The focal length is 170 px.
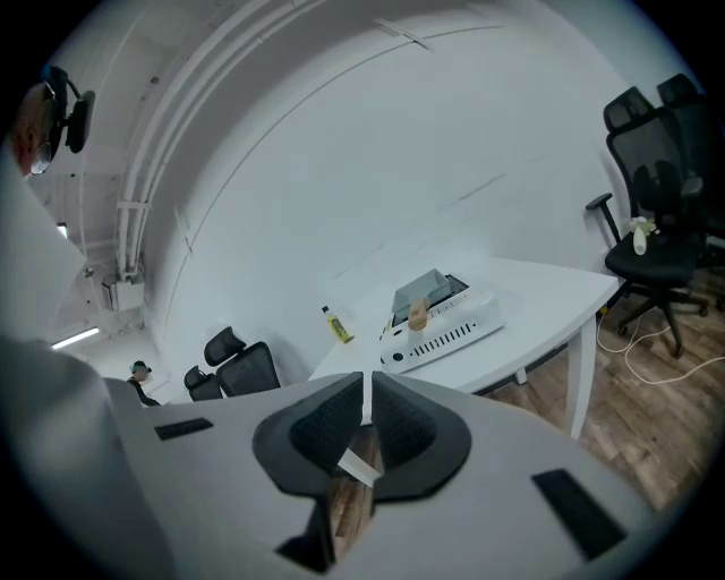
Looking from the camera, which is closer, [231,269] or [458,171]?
[458,171]

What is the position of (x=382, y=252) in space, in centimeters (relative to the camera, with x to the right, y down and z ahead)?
(9.5, -18.5, 82.7)

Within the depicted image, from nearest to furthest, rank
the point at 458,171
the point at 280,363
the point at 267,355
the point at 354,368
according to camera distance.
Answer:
the point at 354,368 → the point at 458,171 → the point at 267,355 → the point at 280,363

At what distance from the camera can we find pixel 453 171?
2.159 ft

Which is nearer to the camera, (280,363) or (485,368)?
(485,368)

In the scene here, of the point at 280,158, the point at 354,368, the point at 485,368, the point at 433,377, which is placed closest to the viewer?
the point at 485,368

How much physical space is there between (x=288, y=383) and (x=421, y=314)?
4.591 feet

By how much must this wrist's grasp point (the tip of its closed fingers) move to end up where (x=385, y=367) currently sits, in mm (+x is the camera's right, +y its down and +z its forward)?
(65, 148, 308)

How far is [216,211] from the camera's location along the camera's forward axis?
1.033 meters

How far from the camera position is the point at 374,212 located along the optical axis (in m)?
0.793

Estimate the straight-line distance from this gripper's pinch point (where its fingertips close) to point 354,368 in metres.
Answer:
0.477

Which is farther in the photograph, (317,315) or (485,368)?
(317,315)

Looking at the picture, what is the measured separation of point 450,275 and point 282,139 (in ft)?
4.033

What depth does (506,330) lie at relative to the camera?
0.890 feet

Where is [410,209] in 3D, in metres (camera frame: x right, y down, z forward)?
(0.225, -0.382, 0.750)

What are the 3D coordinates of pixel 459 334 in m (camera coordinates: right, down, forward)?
(0.187, 0.088, 0.301)

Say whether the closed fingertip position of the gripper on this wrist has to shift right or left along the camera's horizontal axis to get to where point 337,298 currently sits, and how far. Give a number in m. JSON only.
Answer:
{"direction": "left", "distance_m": 0.138}

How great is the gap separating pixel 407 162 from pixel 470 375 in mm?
889

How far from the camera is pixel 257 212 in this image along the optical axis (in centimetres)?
94.7

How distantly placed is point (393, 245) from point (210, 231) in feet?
4.807

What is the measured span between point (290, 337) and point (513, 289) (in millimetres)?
1195

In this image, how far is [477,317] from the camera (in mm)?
286

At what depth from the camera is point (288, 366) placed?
116.7 centimetres

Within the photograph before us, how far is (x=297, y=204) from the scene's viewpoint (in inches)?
34.48

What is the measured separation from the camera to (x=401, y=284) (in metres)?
0.839

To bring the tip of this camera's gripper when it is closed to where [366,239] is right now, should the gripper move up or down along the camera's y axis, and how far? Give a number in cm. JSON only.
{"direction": "up", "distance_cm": 30.3}

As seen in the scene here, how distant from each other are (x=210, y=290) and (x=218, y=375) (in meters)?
0.750
